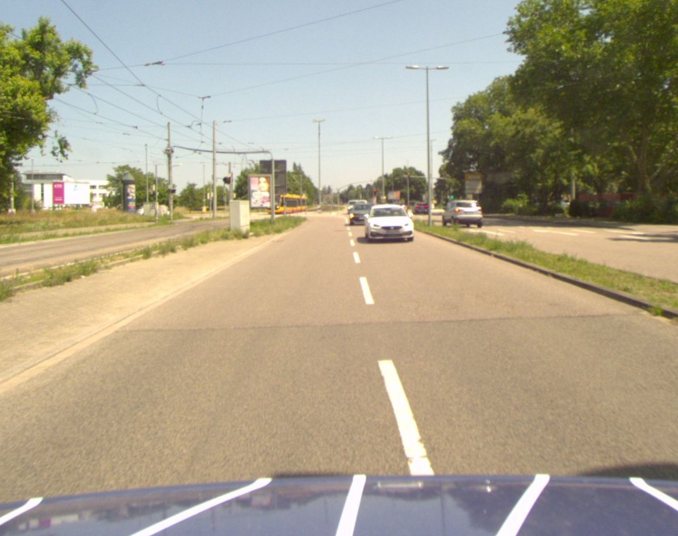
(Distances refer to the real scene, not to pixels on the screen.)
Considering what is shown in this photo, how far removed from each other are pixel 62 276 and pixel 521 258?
35.6ft

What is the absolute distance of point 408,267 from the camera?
45.9 ft

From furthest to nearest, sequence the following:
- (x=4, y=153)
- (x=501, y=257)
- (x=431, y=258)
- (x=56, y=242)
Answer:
(x=4, y=153)
(x=56, y=242)
(x=431, y=258)
(x=501, y=257)

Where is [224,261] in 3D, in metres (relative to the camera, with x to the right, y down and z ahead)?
(-3.39, -0.28, 16.44)

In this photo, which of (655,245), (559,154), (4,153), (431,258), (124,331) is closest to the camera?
(124,331)

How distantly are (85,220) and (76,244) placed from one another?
21042 mm

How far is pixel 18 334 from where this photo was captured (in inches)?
290

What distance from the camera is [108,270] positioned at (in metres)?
12.9

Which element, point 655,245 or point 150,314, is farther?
point 655,245

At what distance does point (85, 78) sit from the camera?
36466 mm

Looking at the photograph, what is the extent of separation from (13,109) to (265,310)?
1298 inches

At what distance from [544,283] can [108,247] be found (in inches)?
641

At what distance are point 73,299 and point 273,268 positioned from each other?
534 centimetres

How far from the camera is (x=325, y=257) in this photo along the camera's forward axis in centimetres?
1681

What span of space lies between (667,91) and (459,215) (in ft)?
51.2

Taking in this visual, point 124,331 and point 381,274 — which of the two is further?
point 381,274

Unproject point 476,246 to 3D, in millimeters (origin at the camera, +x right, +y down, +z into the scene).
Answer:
(4443, -718, 17142)

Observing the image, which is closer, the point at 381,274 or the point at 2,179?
the point at 381,274

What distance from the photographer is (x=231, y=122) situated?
94.9 ft

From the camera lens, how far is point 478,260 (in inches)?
588

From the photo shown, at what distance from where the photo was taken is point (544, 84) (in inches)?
1338

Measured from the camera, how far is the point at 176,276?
13044 mm

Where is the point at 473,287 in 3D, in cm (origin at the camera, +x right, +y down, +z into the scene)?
(263, 34, 1050)
